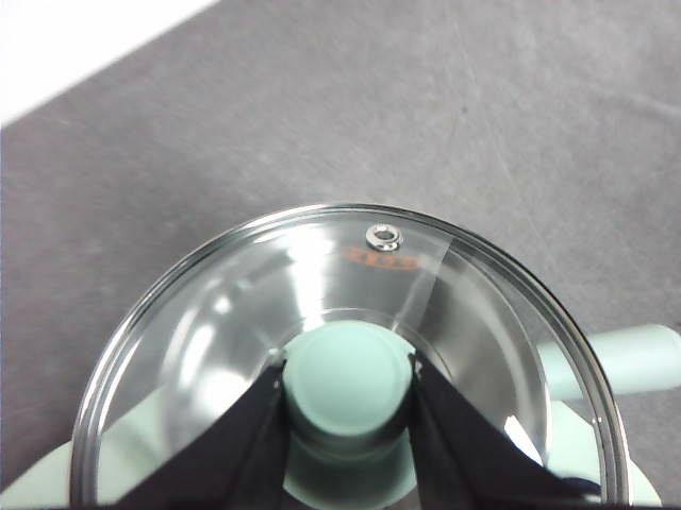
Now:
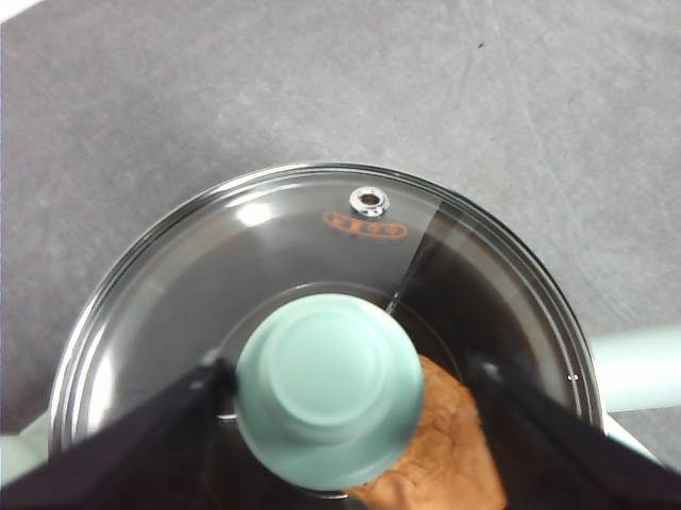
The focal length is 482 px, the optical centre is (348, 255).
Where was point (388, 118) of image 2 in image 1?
[388, 172]
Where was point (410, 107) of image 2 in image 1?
[406, 163]
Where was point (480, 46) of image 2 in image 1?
[464, 111]
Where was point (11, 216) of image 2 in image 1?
[68, 261]
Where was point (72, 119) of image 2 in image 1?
[119, 178]
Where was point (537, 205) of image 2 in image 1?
[517, 244]
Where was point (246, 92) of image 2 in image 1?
[267, 153]
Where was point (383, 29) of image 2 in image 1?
[381, 97]
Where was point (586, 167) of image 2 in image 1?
[557, 211]
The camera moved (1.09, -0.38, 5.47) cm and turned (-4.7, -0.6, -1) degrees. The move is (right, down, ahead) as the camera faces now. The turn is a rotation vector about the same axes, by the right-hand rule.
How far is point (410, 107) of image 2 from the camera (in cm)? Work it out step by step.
In image 1: (406, 163)
Lens distortion: small
Without the rotation = (406, 163) rotated by (4.7, 0.6, 1) degrees = (414, 122)
Parallax in y = 122 - 107 = 15 px
Pixels from centre = 122 - 255 = -133 px
Depth = (focal length * move down - pixels from centre * move ahead) / parallax = (482 * (-0.38) - (-133) * 5.47) / 15 = (-183.16 - (-727.51)) / 15 = 544.35 / 15 = 36.3 cm
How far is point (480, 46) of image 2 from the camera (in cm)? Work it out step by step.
In image 1: (464, 111)
Lens distortion: small
Without the rotation = (464, 111) rotated by (4.7, 0.6, 1) degrees = (476, 68)
Parallax in y = 68 - 46 = 22 px
Pixels from centre = 68 - 255 = -187 px
Depth = (focal length * move down - pixels from centre * move ahead) / parallax = (482 * (-0.38) - (-187) * 5.47) / 22 = (-183.16 - (-1022.89)) / 22 = 839.73 / 22 = 38.2 cm
